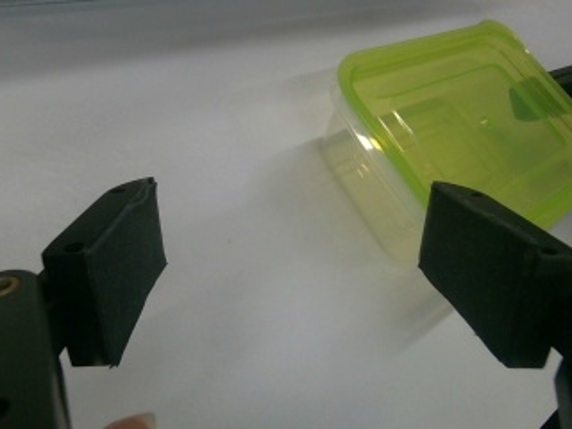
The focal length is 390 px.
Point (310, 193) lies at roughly 0.198 meters from the camera.
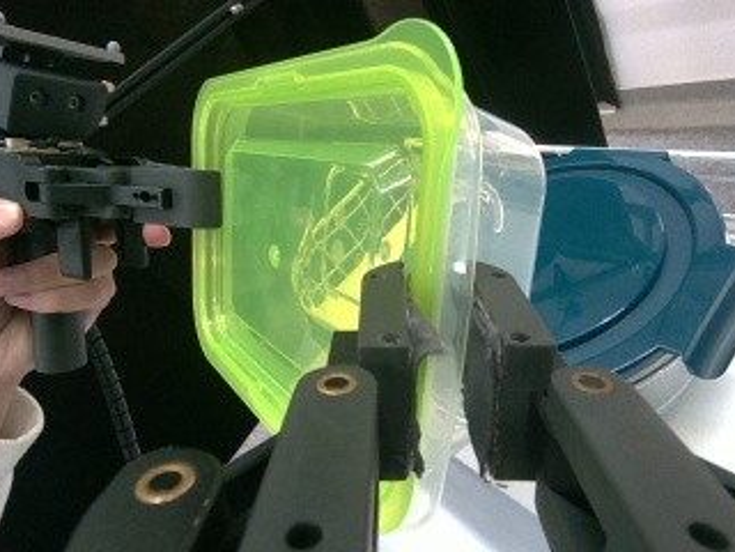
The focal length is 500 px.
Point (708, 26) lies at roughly 1.409 meters from the camera.
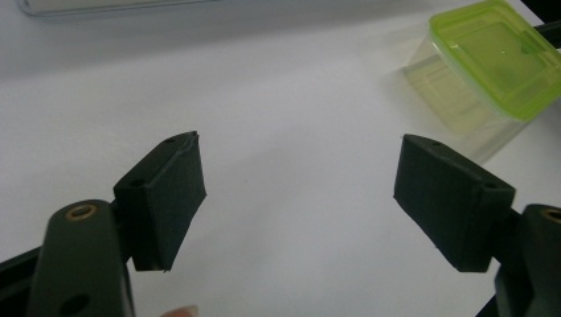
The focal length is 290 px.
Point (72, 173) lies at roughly 0.147 meters from the camera.
